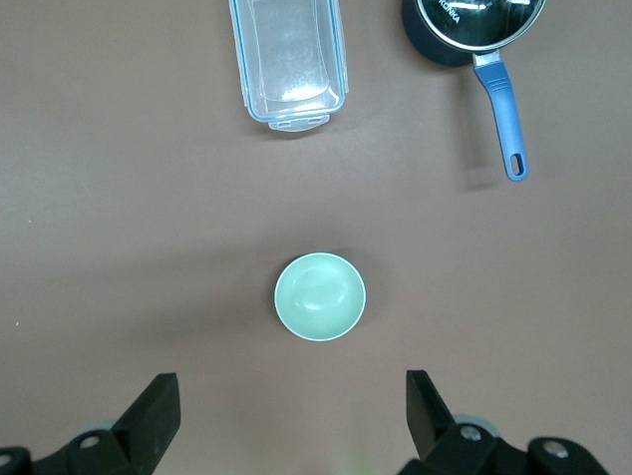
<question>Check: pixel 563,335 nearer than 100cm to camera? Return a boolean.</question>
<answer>true</answer>
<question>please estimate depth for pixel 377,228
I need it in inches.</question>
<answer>23.8in</answer>
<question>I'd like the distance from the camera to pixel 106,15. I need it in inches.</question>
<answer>21.7in</answer>
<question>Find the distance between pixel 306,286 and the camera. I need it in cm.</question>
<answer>61.0cm</answer>
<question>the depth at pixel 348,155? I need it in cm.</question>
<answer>58.8cm</answer>
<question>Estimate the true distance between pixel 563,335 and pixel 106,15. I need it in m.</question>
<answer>0.867m</answer>
